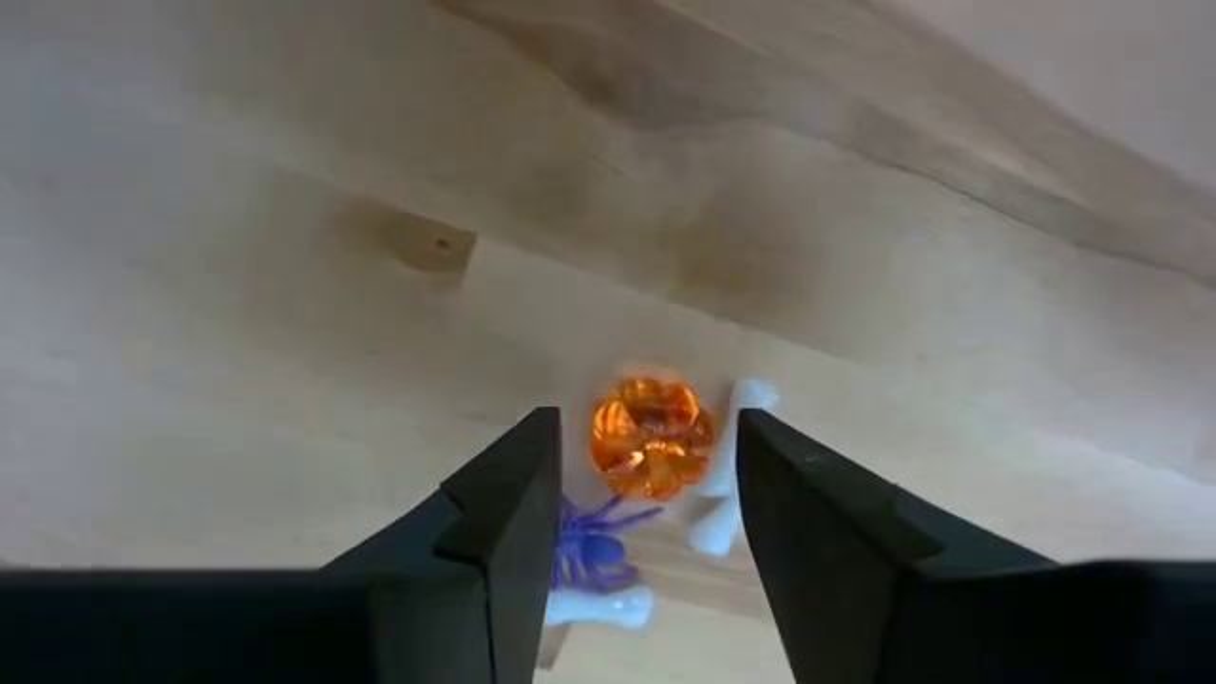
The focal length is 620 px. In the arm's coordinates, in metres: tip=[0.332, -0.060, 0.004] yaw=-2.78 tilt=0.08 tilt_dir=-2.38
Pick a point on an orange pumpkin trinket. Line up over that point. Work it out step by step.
Orange pumpkin trinket: at (650, 436)
Going straight down, the gripper lands at: (655, 420)
Error right in the picture ≈ -0.001 m
Error up in the picture ≈ -0.003 m
Picture right, in the arm's axes = (cos(yaw), sin(yaw)) = (cos(-2.78), sin(-2.78)) = (-0.935, -0.354)
Picture up, in the arm's axes = (-sin(yaw), cos(yaw)) = (0.354, -0.935)
Move = error right × picture right + error up × picture up = -0.001 × (-0.935, -0.354) + (-0.003) × (0.354, -0.935) = (0.000, 0.003) m
Goal = tip + move = (0.332, -0.060) + (0.000, 0.003) = (0.332, -0.057) m
Length of the move = √(0.000² + 0.003²) = 0.003 m
Already lined up (within 0.02 m)? 0.003 < 0.02, so yes
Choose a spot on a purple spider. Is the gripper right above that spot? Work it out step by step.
Purple spider: at (593, 544)
Going straight down, the gripper lands at: (655, 420)
Error right in the picture ≈ -0.012 m
Error up in the picture ≈ -0.029 m
Picture right, in the arm's axes = (cos(yaw), sin(yaw)) = (cos(-2.78), sin(-2.78)) = (-0.935, -0.354)
Picture up, in the arm's axes = (-sin(yaw), cos(yaw)) = (0.354, -0.935)
Move = error right × picture right + error up × picture up = -0.012 × (-0.935, -0.354) + (-0.029) × (0.354, -0.935) = (0.001, 0.031) m
Goal = tip + move = (0.332, -0.060) + (0.001, 0.031) = (0.333, -0.029) m
Length of the move = √(0.001² + 0.031²) = 0.031 m
Lined up (within 0.02 m)? 0.031 ≥ 0.02, so no
